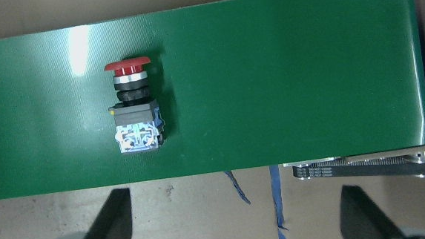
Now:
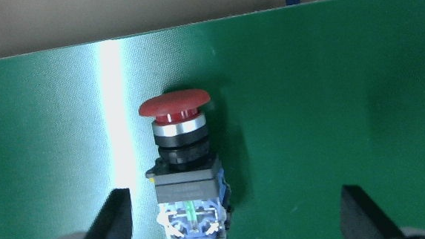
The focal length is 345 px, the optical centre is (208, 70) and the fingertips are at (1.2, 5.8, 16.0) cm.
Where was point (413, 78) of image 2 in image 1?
[313, 46]
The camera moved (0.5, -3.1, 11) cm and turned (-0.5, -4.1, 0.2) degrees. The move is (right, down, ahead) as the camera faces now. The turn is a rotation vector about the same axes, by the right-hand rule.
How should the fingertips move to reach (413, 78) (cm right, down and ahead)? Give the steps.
Match in image 1: (313, 46)
Lens distortion: small
Without the rotation = (313, 46) rotated by (0.5, 4.1, -0.2) degrees = (341, 42)
Disparity in x = 341 − 413 = -72 px
Pixels from centre = 341 − 208 = 133 px
Depth = (focal length × move right − pixels from centre × move ahead) ÷ disparity = (345 × 0.5 − 133 × 11) ÷ (-72) = (172.5 − 1463) ÷ (-72) = -1290.5 ÷ (-72) = 17.9 cm
Right of the camera = (x − centre x) × depth ÷ focal length = (413 − 208) × 17.9 ÷ 345 = 10.6 cm
Down from the camera = (y − centre y) × depth ÷ focal length = (78 − 70) × 17.9 ÷ 345 = 0.4 cm
From the fingertips = (right, down, depth) − fingertips = (10.6, 0.4, 17.9) − (1.2, 5.8, 16.0) = (9.4, -5.4, 1.9) cm
Is that point where the fingertips would close? no
